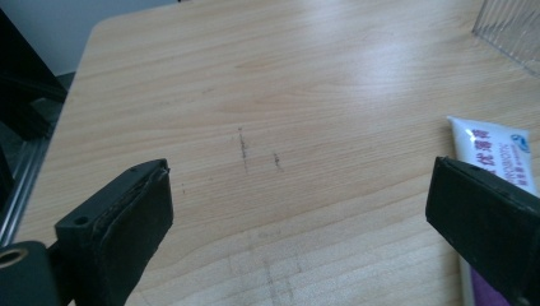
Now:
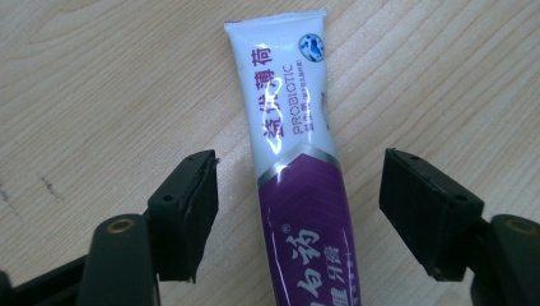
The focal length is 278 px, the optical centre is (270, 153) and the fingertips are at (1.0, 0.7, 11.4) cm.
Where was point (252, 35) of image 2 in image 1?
[471, 124]
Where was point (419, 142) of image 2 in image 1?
out of view
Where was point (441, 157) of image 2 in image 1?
out of view
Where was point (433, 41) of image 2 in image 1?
out of view
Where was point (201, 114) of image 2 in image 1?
[409, 160]
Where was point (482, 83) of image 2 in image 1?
out of view
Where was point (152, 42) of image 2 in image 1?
[383, 112]
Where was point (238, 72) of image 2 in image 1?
[456, 139]
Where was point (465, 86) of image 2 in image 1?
out of view
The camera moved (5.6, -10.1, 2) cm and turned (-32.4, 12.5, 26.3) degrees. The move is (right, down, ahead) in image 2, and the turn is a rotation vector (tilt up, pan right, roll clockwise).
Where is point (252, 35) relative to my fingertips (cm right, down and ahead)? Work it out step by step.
Match in image 1: (471, 124)
Lens distortion: small
Without the rotation = (471, 124) rotated by (32.4, -12.5, -26.3) degrees = (363, -147)
Shift in y = -147 - 35 = -182 px
Pixels from centre = -147 - 153 = -300 px
Depth = (focal length * move down - pixels from centre * move ahead) / shift = (278 * (-10.1) - (-300) * 2) / (-182) = (-2807.8 - (-600)) / (-182) = -2207.8 / (-182) = 12.1 cm
Right of the camera = (x - centre x) * depth / focal length = (252 - 270) * 12.1 / 278 = -0.8 cm
Down from the camera = (y - centre y) * depth / focal length = (35 - 153) * 12.1 / 278 = -5.1 cm
From the fingertips = (right, down, depth) - fingertips = (-0.8, -5.1, 12.1) - (1.0, 0.7, 11.4) = (-1.8, -5.8, 0.7) cm
Between the fingers? no
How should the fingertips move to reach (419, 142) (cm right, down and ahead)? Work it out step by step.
Match in image 1: out of view, so can't triangulate
Depth ~ 12.6 cm
Right of the camera = (x - centre x) * depth / focal length = (419 - 270) * 12.6 / 278 = 6.8 cm
Down from the camera = (y - centre y) * depth / focal length = (142 - 153) * 12.6 / 278 = -0.5 cm
From the fingertips = (right, down, depth) - fingertips = (6.8, -0.5, 12.6) - (1.0, 0.7, 11.4) = (5.8, -1.2, 1.2) cm
Between the fingers? no
